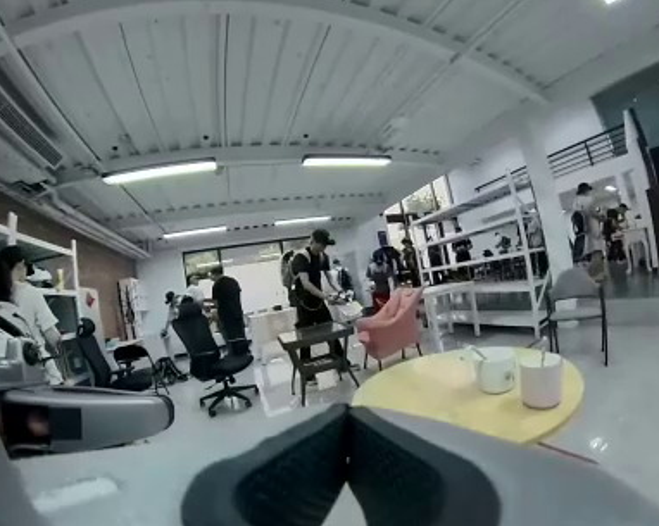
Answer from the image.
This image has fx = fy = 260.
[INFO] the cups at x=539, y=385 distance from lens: 0.4 m
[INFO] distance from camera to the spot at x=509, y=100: 2.8 m
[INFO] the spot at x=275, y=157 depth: 3.3 m
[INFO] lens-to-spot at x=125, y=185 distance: 3.3 m
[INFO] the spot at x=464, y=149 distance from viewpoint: 3.8 m
